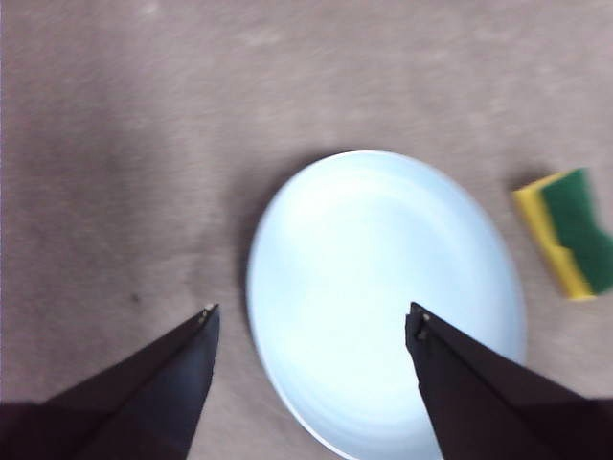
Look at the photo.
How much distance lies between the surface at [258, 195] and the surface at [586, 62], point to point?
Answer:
roughly 17.9 inches
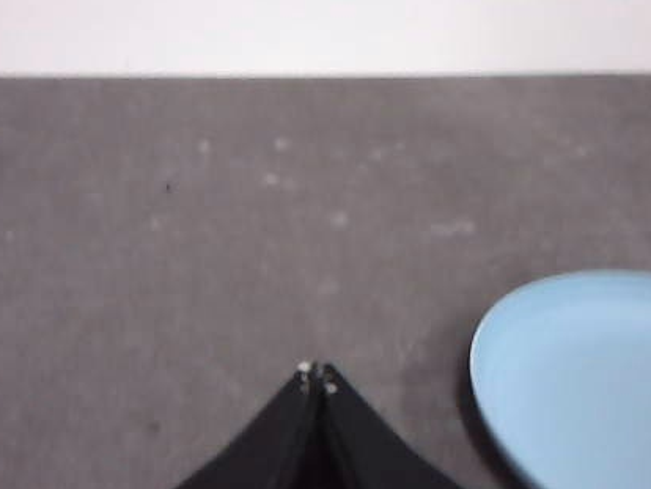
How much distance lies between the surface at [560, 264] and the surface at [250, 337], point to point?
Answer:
roughly 8.3 inches
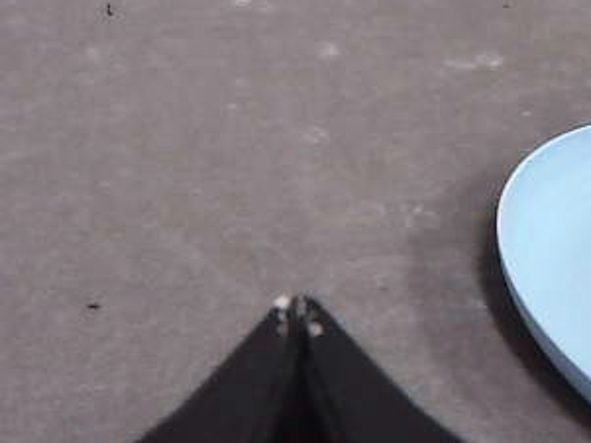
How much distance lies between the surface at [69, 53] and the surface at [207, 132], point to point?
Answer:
roughly 4.1 inches
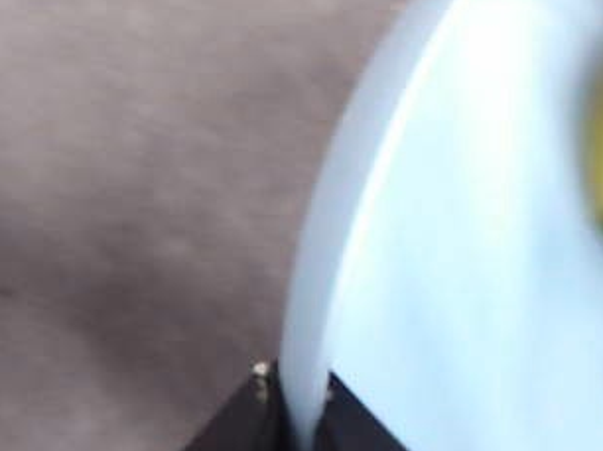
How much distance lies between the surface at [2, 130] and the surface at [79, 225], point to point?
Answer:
roughly 1.9 inches
